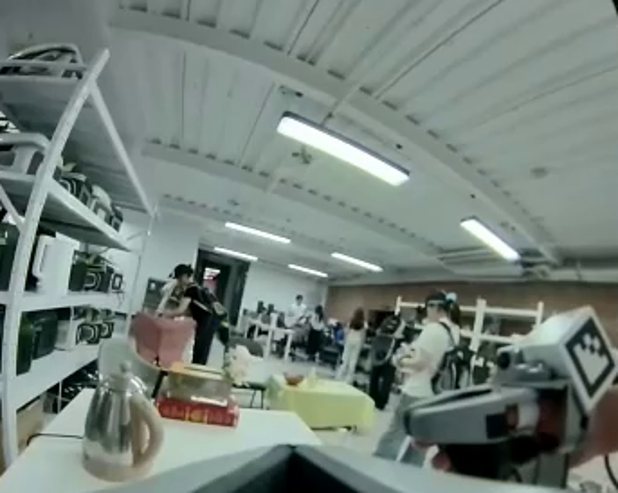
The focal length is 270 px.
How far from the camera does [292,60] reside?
180.4 centimetres

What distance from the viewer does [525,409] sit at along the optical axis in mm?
146

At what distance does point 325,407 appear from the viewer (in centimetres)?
237.5

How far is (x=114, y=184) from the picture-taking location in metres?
1.804

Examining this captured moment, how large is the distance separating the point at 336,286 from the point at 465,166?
3.567 metres

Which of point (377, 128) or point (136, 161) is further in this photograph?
point (136, 161)

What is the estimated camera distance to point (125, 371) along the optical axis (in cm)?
43.6

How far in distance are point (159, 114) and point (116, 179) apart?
1.300m

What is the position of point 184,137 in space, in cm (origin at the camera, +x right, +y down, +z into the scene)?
(-140.9, -132.6, 299.6)

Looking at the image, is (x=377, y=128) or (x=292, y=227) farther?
(x=292, y=227)

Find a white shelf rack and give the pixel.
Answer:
(18,270)

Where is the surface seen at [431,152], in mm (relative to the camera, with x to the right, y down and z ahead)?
(1016, -814, 2228)

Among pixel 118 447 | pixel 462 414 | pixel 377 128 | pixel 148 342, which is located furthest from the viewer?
pixel 148 342

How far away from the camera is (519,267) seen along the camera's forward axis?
3.584 metres

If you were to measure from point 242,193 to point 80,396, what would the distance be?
387.7 cm

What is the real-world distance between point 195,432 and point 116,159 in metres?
1.572

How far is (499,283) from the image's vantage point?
13.249 feet

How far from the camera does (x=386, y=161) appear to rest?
2.275 meters
